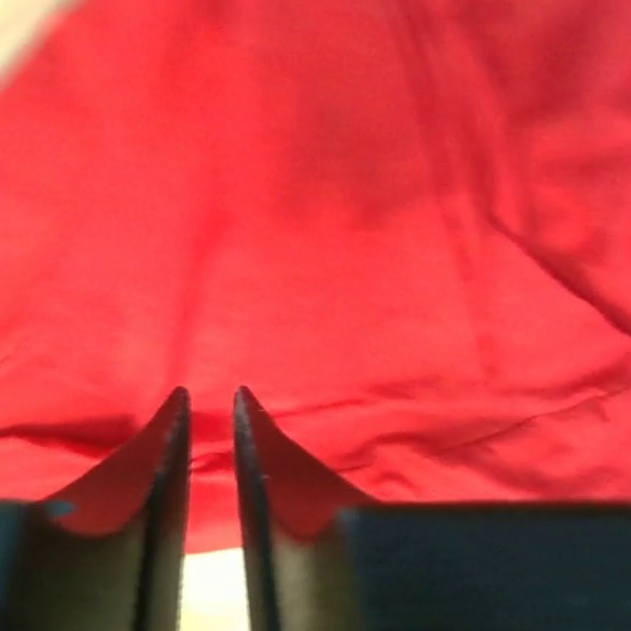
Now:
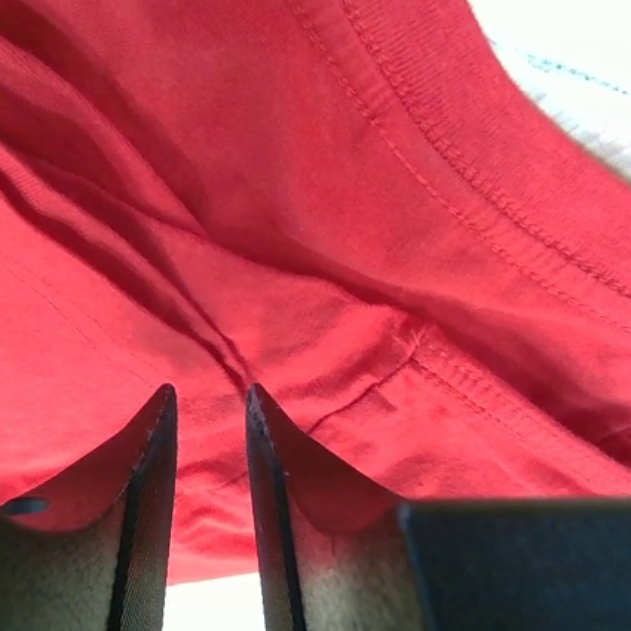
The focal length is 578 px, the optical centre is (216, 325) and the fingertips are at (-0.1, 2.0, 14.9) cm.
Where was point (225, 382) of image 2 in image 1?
[477, 369]
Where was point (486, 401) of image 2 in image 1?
out of view
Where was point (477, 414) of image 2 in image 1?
out of view
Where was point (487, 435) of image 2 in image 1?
out of view
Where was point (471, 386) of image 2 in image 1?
out of view
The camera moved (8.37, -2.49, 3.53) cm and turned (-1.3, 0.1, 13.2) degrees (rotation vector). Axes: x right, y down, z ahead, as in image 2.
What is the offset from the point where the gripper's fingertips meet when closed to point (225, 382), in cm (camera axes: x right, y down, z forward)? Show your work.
Match in image 1: (477, 369)
Lens distortion: small
Corrected for the turn = (477, 369) rotated by (1.3, -0.1, -13.2) degrees = (477, 295)
Shift in x = 477 - 225 = 252 px
Pixels from centre = 477 - 216 = 261 px
Depth = (focal length * move right - pixels from centre * move ahead) / shift = (578 * 8.37 - 261 * 3.53) / 252 = (4837.86 - 921.33) / 252 = 3916.53 / 252 = 15.5 cm
Right of the camera = (x - centre x) * depth / focal length = (225 - 216) * 15.5 / 578 = 0.2 cm
Down from the camera = (y - centre y) * depth / focal length = (382 - 325) * 15.5 / 578 = 1.5 cm
Offset = (right, down, depth) - fingertips = (0.2, 1.5, 15.5) - (-0.1, 2.0, 14.9) = (0.3, -0.5, 0.6) cm
Between the fingers? maybe
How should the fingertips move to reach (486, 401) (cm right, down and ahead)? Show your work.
Match in image 1: out of view, so can't triangulate
Estimated depth ≈ 14.0 cm
Right of the camera = (x - centre x) * depth / focal length = (486 - 216) * 14.0 / 578 = 6.5 cm
Down from the camera = (y - centre y) * depth / focal length = (401 - 325) * 14.0 / 578 = 1.8 cm
Offset = (right, down, depth) - fingertips = (6.5, 1.8, 14.0) - (-0.1, 2.0, 14.9) = (6.6, -0.2, -0.9) cm
Between the fingers? no
